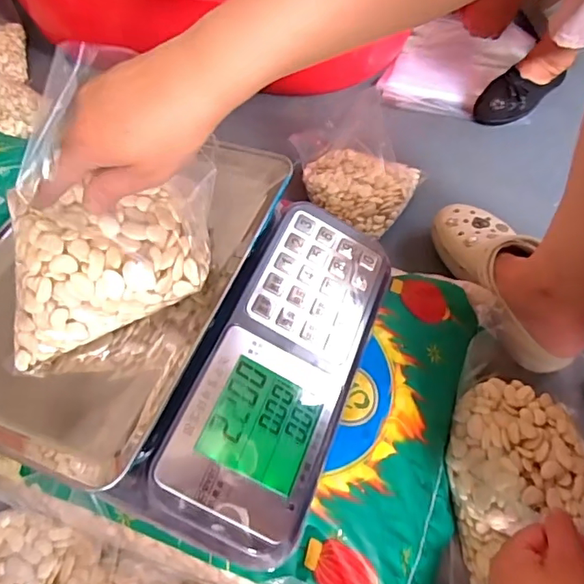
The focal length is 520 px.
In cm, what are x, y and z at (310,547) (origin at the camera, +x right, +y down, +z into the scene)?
(1.6, 21.3, 45.6)

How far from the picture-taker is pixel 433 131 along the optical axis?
94.4 cm

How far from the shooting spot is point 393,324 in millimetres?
548

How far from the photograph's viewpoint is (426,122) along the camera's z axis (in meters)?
0.947

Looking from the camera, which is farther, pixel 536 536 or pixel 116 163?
pixel 536 536

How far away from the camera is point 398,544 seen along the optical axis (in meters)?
0.472

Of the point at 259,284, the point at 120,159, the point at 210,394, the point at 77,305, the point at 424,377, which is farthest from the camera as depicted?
the point at 424,377

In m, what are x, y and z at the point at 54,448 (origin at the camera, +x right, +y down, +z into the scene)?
(-0.164, 0.107, 0.372)

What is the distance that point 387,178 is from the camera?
78.3 cm

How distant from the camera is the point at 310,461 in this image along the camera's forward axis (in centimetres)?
43.2

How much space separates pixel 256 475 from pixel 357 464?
0.337ft

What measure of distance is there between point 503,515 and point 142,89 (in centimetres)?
47.7

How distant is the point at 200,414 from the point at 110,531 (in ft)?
0.560

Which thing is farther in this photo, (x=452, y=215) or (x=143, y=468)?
(x=452, y=215)

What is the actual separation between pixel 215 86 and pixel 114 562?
0.443 m

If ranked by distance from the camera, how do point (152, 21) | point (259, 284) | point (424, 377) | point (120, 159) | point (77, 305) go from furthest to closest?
point (152, 21) → point (424, 377) → point (259, 284) → point (77, 305) → point (120, 159)

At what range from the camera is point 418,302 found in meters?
0.578

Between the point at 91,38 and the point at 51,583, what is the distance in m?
0.879

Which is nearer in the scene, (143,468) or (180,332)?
(143,468)

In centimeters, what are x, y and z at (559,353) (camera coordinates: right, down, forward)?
(30.8, 6.9, 60.3)

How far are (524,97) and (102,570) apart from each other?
36.77 inches

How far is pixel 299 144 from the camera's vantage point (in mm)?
850

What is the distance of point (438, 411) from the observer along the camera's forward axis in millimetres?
533
